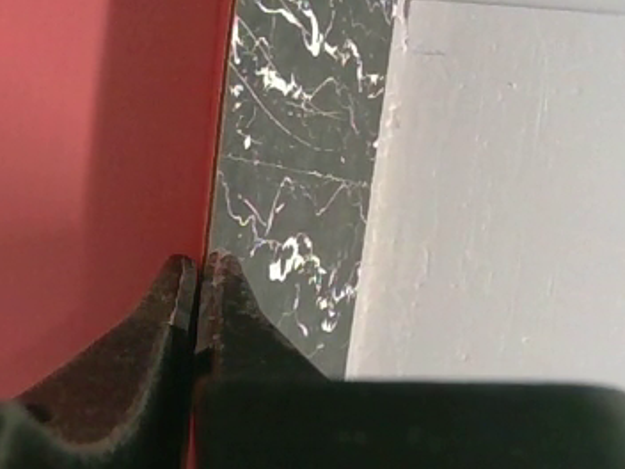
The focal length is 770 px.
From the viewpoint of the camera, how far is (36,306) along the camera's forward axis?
156mm

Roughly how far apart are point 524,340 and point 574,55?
0.22 metres

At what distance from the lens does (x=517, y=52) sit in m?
0.60

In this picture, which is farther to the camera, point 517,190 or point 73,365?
point 517,190

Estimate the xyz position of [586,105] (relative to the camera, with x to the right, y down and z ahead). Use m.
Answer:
(0.204, -0.097, 0.592)

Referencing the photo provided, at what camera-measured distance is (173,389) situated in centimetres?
8.1

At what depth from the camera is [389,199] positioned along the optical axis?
63.6 cm

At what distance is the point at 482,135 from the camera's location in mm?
615

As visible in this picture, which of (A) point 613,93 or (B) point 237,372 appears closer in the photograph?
(B) point 237,372

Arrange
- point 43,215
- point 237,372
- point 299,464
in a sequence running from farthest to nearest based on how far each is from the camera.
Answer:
point 43,215 > point 237,372 > point 299,464

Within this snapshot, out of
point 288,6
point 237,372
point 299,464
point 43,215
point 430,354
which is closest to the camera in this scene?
point 299,464

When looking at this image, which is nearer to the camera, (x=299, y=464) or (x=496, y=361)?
(x=299, y=464)

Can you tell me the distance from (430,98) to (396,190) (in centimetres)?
7.9

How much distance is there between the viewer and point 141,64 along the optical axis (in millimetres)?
154

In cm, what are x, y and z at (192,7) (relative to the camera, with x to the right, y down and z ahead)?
(-2.5, -4.6, 15.3)

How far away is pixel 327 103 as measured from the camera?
0.48m

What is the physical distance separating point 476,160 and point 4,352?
1.653ft

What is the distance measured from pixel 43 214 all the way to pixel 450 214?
49.6 cm

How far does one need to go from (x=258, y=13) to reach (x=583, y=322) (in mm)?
370

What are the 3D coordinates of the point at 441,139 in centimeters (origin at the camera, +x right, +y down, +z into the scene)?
(10.1, -7.7, 62.4)

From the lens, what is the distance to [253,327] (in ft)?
0.33

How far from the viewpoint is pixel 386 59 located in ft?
1.95

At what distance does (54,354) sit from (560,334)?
19.91 inches
